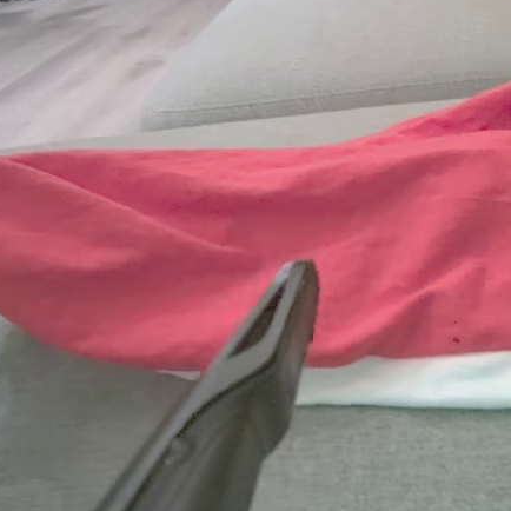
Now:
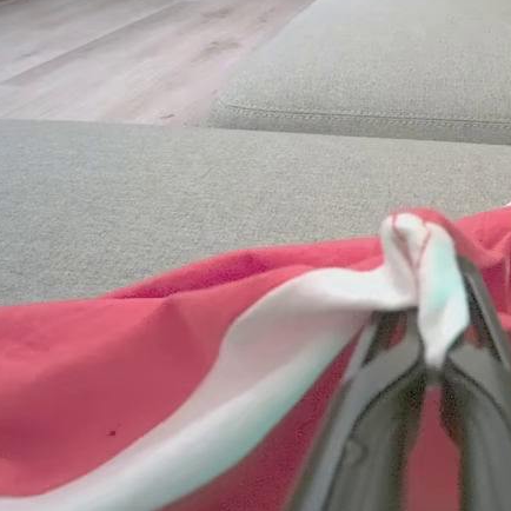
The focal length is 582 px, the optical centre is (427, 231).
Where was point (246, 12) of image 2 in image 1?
[166, 28]
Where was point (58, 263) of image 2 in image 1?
hidden
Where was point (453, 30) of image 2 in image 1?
[365, 7]
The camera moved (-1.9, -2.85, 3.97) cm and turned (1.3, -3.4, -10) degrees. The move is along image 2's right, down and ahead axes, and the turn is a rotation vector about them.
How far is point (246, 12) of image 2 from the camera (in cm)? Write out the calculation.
Same point in image 1: (166, 28)
Lens distortion: small
Corrected for the turn = (166, 28) rotated by (-1.3, 3.4, 10) degrees = (245, 9)
Shift in y = 9 - 12 = -3 px, too small to triangulate
Depth by eye ≈ 245.5 cm
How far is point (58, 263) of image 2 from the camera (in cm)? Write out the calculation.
Same point in image 1: hidden, so can't triangulate
Depth by eye ≈ 26.9 cm
